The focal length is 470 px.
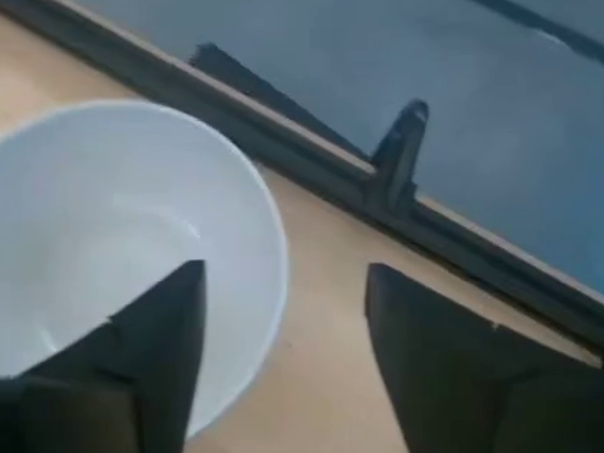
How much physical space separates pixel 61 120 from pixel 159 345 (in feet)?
0.56

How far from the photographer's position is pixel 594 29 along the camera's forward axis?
0.40 metres

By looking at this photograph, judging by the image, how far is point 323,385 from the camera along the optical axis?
254 mm

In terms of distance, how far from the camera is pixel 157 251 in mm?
253

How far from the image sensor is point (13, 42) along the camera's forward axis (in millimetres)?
283

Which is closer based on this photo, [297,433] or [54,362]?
[54,362]

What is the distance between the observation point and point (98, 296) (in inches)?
9.53

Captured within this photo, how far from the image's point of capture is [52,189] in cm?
21.8

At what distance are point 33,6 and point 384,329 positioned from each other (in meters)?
0.31

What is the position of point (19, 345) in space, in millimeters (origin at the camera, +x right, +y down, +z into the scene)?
(-133, 56, 205)

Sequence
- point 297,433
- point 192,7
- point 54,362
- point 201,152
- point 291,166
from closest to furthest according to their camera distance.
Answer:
point 54,362 → point 201,152 → point 297,433 → point 291,166 → point 192,7

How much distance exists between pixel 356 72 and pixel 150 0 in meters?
0.15

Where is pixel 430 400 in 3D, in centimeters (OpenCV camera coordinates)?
(2.1, 2.8, 8.0)

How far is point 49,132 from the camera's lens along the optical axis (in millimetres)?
200

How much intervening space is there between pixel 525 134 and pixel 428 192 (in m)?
0.10

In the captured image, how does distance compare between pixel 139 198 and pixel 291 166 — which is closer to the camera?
pixel 139 198

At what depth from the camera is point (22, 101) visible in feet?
0.89

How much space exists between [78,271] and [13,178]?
0.07 m

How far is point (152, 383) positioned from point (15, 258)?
188mm

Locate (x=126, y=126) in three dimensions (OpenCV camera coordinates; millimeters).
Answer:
(-82, -47, 210)

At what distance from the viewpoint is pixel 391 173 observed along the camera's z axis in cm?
27.7

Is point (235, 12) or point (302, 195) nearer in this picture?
point (302, 195)

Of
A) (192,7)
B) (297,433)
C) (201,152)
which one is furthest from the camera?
(192,7)
